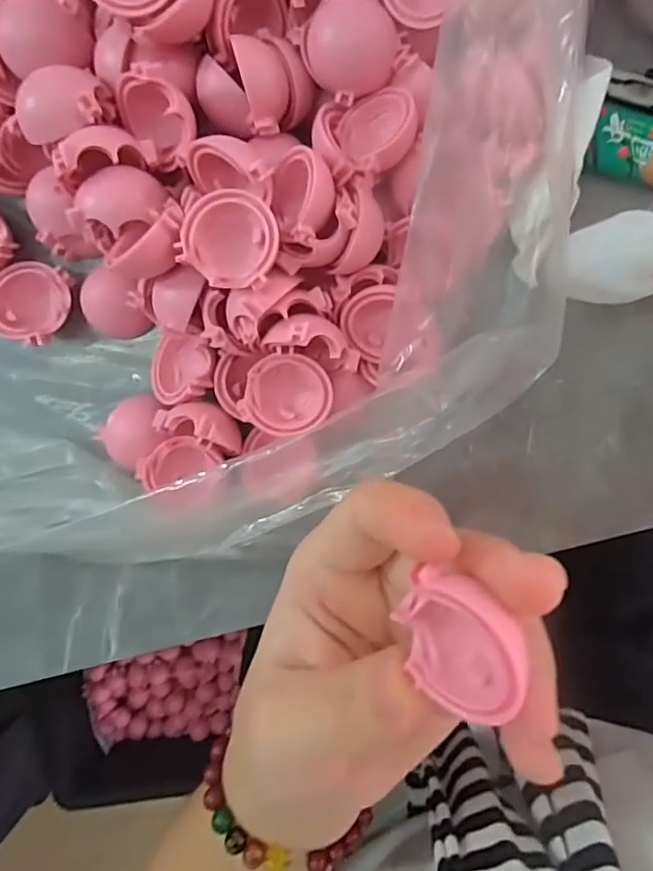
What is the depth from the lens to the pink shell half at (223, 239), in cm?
17.4
